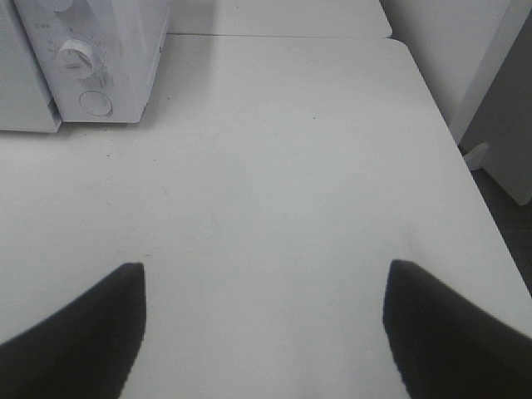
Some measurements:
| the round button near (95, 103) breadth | 37 mm |
